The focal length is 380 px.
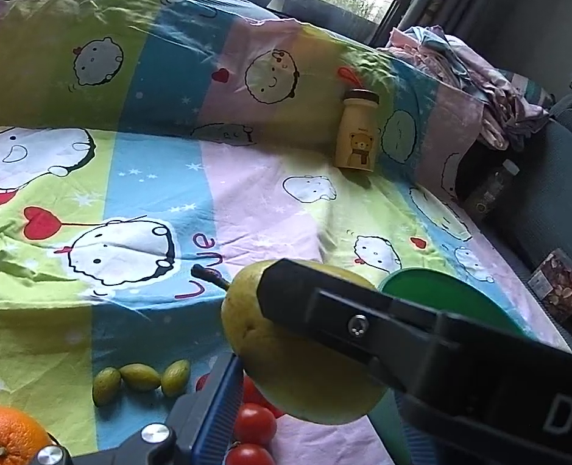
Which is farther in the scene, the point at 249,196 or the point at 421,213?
the point at 421,213

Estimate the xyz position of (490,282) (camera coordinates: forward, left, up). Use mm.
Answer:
(550, -337, -78)

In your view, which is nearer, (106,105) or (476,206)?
(106,105)

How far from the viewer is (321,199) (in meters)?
0.486

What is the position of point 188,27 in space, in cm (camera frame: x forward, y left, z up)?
(50.3, 15.6, 31.7)

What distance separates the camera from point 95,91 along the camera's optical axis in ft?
1.545

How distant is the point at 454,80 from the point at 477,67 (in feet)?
0.418

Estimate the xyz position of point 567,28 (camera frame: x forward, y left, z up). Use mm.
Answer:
(910, -973, 776)

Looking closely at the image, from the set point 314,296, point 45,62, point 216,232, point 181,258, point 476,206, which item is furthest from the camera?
point 476,206

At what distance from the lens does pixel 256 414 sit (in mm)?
221

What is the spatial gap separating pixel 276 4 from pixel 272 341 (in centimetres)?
140.1

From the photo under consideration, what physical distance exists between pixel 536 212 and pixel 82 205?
33.17 inches

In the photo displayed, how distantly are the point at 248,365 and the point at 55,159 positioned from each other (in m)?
0.383

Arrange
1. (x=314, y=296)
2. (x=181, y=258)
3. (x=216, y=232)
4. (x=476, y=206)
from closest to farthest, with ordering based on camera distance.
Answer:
(x=314, y=296) < (x=181, y=258) < (x=216, y=232) < (x=476, y=206)

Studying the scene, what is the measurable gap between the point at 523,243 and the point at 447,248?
0.306m

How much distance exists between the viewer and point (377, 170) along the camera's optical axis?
69.1cm

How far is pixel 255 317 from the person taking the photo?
4.39 inches

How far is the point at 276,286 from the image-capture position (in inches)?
4.03

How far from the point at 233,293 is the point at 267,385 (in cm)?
3.2

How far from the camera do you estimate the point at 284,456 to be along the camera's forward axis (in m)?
0.220

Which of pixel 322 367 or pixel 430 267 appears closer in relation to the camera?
pixel 322 367

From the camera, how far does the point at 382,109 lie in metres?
0.665

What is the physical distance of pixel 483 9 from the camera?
3.413 ft
